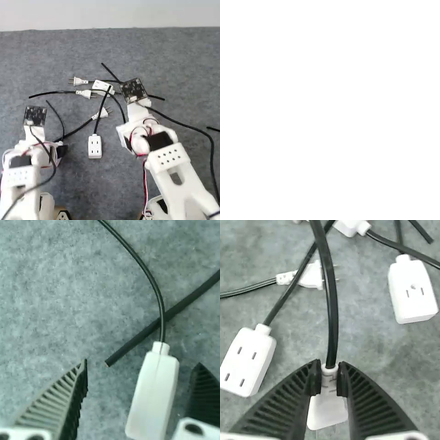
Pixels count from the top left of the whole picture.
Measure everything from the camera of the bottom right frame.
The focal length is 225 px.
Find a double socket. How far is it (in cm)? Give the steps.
Location: (245, 361)
Edges: (232, 393), (263, 324)
Apparent span = √((263 - 232)² + (393 - 324)²) = 76 px
True span ≈ 5.7 cm
Distance from the camera = focal length × true span / apparent span = 225 × 5.7 / 76 = 16.9 cm
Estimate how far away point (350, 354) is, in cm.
19.4
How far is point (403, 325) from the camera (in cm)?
19.8
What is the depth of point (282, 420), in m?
0.085
